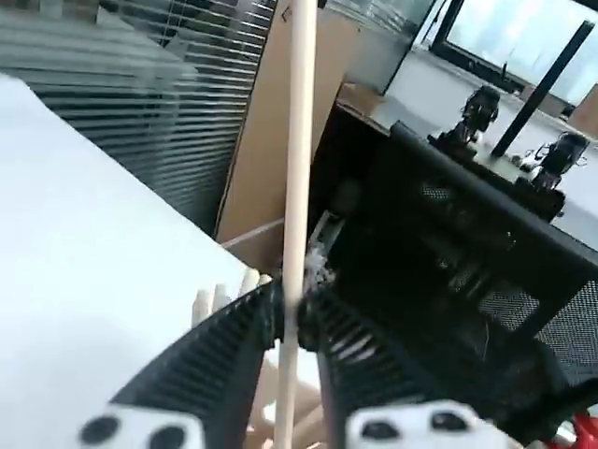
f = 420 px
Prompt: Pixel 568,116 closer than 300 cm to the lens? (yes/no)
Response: yes

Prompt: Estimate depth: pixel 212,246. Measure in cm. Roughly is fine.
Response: 47 cm

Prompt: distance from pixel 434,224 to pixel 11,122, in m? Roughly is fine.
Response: 0.52 m

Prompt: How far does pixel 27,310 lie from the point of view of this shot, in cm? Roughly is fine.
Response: 32 cm

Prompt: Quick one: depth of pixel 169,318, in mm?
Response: 367 mm

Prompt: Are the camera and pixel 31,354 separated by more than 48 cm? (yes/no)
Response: no

